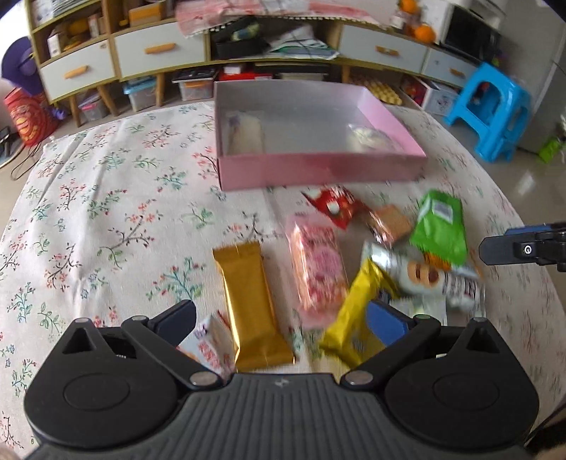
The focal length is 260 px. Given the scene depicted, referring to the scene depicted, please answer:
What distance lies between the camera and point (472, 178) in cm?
33.3

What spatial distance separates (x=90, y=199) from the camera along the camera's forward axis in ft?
0.80

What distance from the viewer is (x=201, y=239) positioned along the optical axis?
0.23m

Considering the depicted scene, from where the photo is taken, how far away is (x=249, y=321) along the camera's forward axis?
182 mm

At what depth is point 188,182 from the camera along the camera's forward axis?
0.27 m

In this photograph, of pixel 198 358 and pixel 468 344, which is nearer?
pixel 468 344

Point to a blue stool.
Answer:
[492,106]

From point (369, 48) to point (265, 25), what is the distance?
0.46 m

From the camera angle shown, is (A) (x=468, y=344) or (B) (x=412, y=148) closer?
(A) (x=468, y=344)

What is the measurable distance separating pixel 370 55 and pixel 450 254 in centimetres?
110.7

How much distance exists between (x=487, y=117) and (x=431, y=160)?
137.1 centimetres

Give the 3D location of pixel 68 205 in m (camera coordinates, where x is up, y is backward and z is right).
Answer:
(0.042, -0.240, -0.257)

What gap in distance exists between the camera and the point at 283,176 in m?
0.26

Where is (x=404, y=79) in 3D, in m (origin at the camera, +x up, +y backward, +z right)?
(0.942, -1.206, 0.726)

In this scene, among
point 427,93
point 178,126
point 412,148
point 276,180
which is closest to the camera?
point 276,180

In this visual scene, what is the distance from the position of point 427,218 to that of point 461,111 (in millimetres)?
1301

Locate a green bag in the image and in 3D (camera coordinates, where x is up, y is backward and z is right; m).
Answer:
(440, 226), at (0.012, -0.202, 0.142)

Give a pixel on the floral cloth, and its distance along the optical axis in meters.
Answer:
(105,212), 0.237 meters

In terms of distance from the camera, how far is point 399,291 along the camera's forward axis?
0.656 feet

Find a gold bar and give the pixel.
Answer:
(250, 304)

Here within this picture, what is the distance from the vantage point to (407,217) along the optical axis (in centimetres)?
24.4

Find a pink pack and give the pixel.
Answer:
[318, 269]

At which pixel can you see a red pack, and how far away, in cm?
(334,205), 23.0 cm
